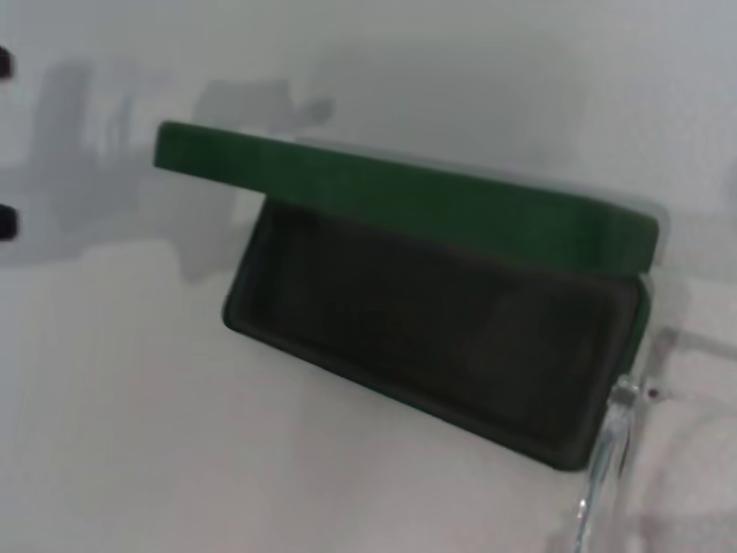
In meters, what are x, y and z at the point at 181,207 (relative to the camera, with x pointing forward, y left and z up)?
(0.336, 0.094, 0.034)

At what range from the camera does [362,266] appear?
270 millimetres

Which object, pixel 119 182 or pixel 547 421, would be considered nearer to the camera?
pixel 547 421

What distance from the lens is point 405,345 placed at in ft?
0.83

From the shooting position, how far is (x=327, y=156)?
7.96 inches

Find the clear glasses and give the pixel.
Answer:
(605, 460)

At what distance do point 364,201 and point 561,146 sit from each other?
0.302 feet

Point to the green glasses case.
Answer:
[438,298]

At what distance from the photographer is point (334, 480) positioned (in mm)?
259

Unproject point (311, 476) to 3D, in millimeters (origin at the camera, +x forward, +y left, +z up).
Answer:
(264, 24, -75)

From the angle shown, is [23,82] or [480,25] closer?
[480,25]

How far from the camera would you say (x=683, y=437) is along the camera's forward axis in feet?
0.68

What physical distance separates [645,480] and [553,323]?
2.14 inches

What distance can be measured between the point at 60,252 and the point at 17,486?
11.9 centimetres

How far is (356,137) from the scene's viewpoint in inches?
11.61

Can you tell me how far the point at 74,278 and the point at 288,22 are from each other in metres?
0.17

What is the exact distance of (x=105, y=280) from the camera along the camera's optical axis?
0.35m

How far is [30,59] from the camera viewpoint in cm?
44.4

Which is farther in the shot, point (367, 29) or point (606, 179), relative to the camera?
point (367, 29)
